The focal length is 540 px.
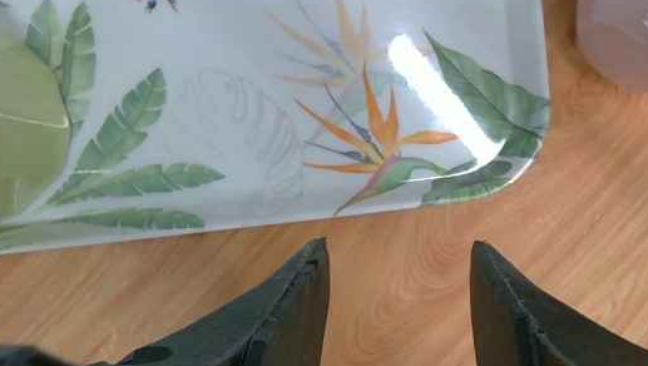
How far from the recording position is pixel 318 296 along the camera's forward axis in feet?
0.404

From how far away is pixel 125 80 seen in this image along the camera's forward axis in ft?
0.812

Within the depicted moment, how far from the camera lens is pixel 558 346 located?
76 millimetres

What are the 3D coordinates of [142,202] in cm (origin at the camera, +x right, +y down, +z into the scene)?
(-7.8, 0.9, 24.9)

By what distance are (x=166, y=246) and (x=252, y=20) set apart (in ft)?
0.354

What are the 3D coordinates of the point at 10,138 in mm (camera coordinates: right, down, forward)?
(-108, -15, 205)

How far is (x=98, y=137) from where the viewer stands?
0.248 metres

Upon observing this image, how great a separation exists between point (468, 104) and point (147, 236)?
15.5 centimetres

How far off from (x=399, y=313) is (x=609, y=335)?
18.4 cm

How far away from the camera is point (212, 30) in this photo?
0.249 m

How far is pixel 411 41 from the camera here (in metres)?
0.254

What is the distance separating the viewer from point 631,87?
9.46 inches

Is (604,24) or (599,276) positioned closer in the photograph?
(604,24)

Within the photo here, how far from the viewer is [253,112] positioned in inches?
9.88

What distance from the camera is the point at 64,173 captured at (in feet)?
0.813

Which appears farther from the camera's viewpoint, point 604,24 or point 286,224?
point 286,224

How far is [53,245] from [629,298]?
0.272 metres

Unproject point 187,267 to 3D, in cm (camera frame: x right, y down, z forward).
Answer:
(-6.0, 3.8, 25.5)

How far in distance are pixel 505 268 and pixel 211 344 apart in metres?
0.067

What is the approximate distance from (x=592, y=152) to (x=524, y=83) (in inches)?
2.14
